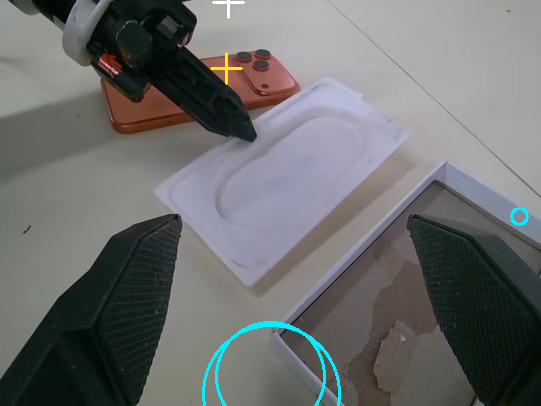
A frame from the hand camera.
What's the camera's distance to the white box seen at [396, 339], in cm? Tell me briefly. The white box seen at [396, 339] sits about 19.1 cm away.
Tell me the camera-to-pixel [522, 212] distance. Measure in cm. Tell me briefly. About 23.2 cm from the camera.
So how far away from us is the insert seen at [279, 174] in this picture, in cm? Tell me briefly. That's 23.9 cm.
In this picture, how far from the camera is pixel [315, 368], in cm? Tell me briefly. Roughly 17.5 cm.
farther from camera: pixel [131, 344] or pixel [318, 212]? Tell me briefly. Pixel [318, 212] is the more distant one.
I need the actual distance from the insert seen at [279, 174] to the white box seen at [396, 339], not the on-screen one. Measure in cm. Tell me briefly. roughly 12.8 cm
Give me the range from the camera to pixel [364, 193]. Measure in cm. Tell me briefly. I'd estimate 24.7 cm.
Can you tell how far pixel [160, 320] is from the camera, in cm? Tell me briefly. Around 8.1 cm.
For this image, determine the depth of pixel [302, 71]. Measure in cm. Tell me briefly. Estimated at 33.1 cm.
